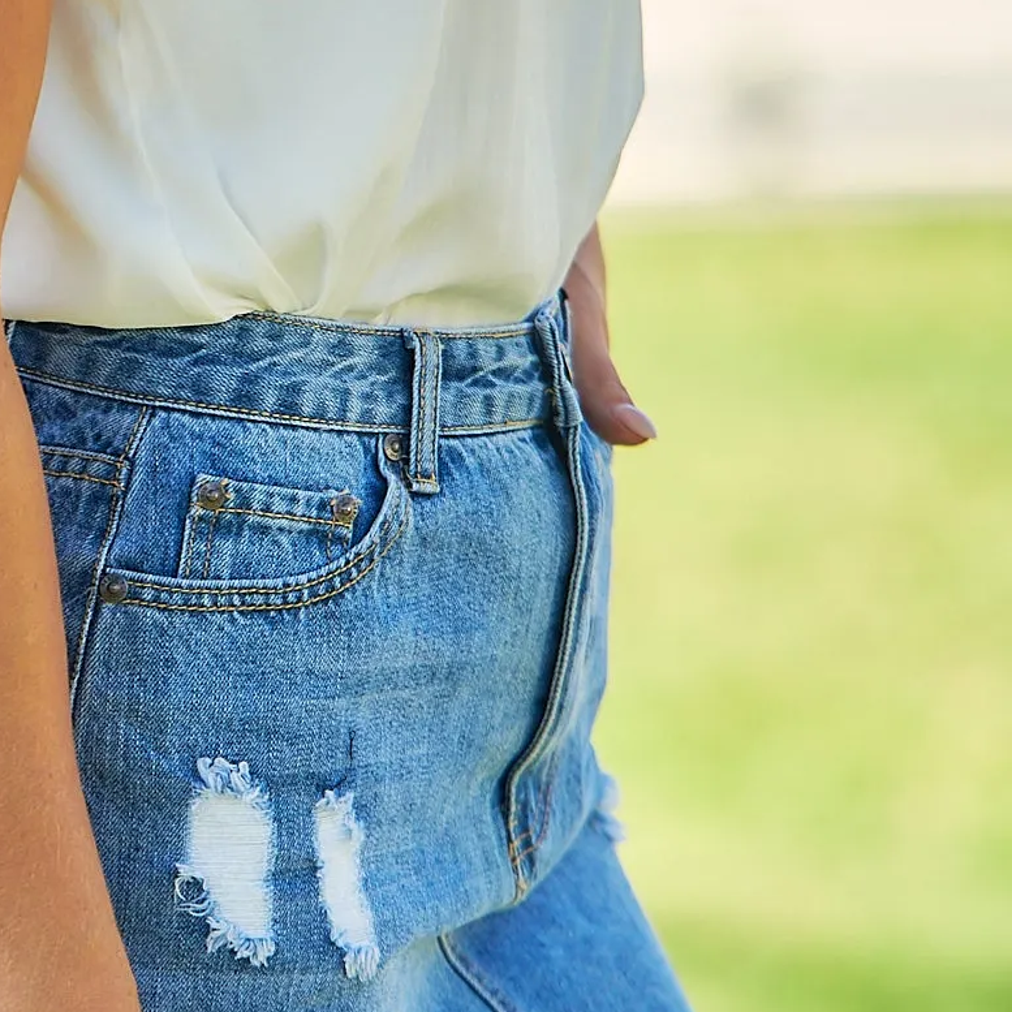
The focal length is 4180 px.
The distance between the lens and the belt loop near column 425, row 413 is 4.8 ft.
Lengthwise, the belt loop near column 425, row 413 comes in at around 0.2 ft.
